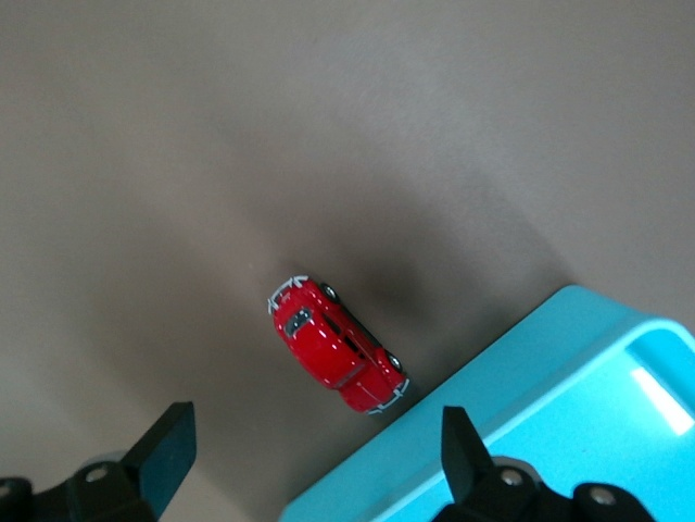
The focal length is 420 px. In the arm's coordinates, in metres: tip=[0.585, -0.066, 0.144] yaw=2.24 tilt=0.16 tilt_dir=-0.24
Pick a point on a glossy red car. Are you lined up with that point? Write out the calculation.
Glossy red car: at (324, 336)
Spot straight below the gripper: (357, 302)
Gap right in the picture ≈ -0.019 m
Gap up in the picture ≈ -0.011 m
Picture right, in the arm's axes = (cos(yaw), sin(yaw)) = (cos(2.24), sin(2.24)) = (-0.620, 0.784)
Picture up, in the arm's axes = (-sin(yaw), cos(yaw)) = (-0.784, -0.620)
Move = gap right * picture right + gap up * picture up = -0.019 * (-0.620, 0.784) + (-0.011) * (-0.784, -0.620) = (0.020, -0.008) m
New position = tip + move = (0.585, -0.066) + (0.020, -0.008) = (0.605, -0.074) m
Distance to move = sqrt(0.020^2 + (-0.008)^2) = 0.022 m
Lined up (within 0.02 m)? 0.022 >= 0.02, so no
